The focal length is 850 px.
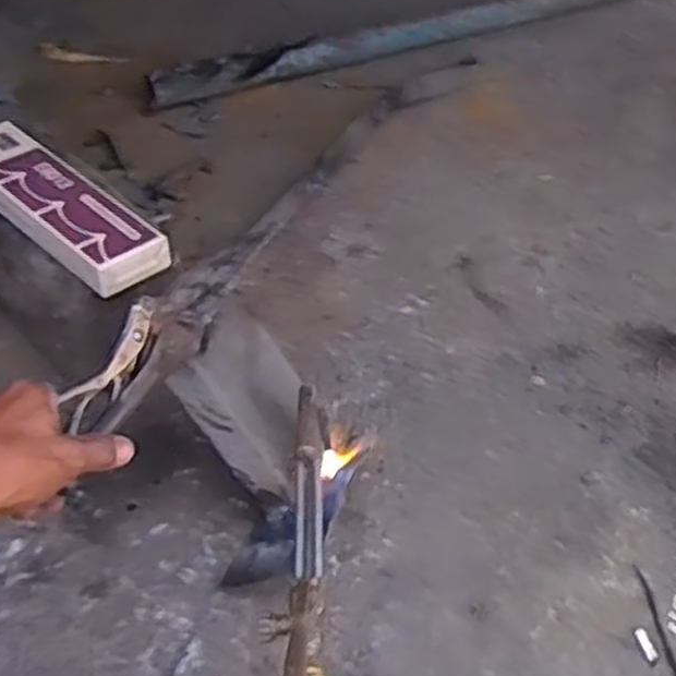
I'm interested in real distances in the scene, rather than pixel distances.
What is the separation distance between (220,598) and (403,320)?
398 mm

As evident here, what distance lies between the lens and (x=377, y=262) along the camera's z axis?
114.6cm

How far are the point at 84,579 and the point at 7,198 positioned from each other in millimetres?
396

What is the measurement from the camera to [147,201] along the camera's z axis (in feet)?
4.070

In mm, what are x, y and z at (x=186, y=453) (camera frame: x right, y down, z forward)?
(-155, 121, 954)

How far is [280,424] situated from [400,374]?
0.789 feet

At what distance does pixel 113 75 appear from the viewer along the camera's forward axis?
146.5 cm

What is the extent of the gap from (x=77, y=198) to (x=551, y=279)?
0.577 metres

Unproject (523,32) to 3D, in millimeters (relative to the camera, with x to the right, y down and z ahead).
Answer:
(346, -569, 1526)

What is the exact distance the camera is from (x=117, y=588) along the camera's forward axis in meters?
0.851

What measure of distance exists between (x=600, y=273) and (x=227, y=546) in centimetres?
58.6

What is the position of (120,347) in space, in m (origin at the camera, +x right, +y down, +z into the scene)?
(-0.158, 0.005, 0.673)

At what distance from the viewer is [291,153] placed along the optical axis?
1343mm

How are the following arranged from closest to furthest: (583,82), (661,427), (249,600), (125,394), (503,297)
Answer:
(125,394) → (249,600) → (661,427) → (503,297) → (583,82)

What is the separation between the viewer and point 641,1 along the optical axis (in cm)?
160.2

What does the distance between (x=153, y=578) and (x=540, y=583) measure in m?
0.369

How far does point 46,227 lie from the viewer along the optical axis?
907 millimetres

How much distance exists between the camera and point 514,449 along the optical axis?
3.039 feet

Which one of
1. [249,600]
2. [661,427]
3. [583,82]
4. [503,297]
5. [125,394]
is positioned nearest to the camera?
[125,394]

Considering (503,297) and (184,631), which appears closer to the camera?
(184,631)

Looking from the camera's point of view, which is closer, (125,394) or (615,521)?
(125,394)

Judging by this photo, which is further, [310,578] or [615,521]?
[615,521]

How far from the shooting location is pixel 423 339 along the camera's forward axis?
1039 mm
